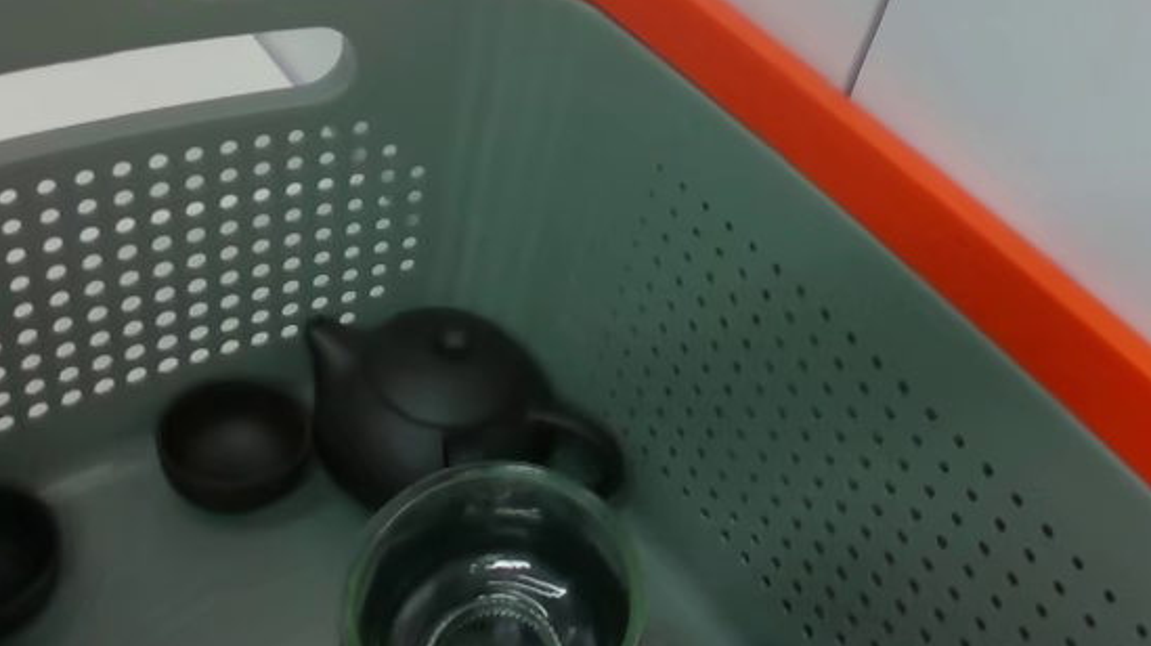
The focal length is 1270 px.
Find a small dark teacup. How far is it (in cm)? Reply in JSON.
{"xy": [235, 441], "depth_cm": 43.7}
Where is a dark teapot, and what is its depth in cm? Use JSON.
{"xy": [447, 399], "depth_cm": 42.5}
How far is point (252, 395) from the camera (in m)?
0.446
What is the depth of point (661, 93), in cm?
38.7
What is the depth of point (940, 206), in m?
0.320
